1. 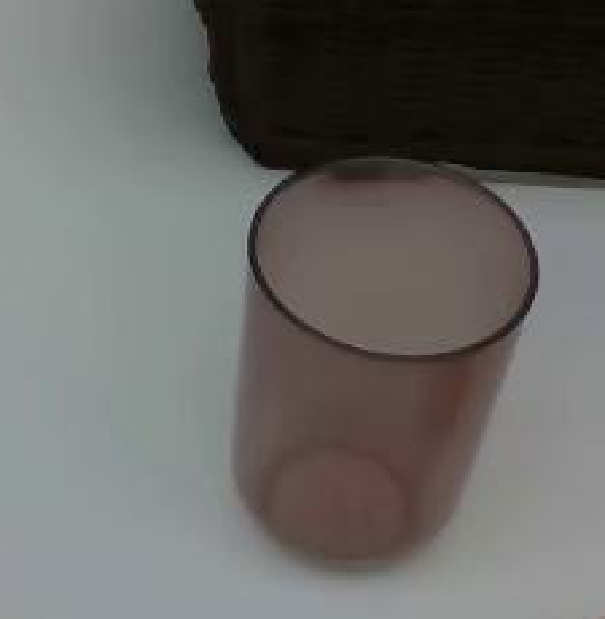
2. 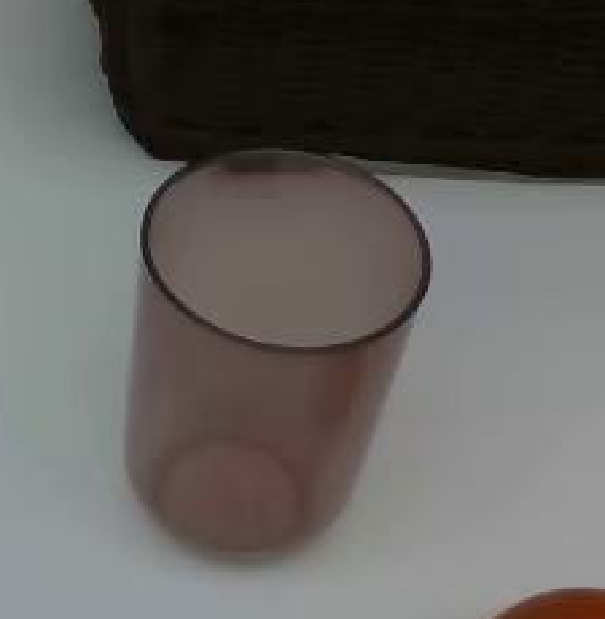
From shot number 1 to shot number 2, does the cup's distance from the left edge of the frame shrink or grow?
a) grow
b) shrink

b) shrink

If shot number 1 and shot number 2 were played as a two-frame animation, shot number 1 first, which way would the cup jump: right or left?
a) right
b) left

b) left

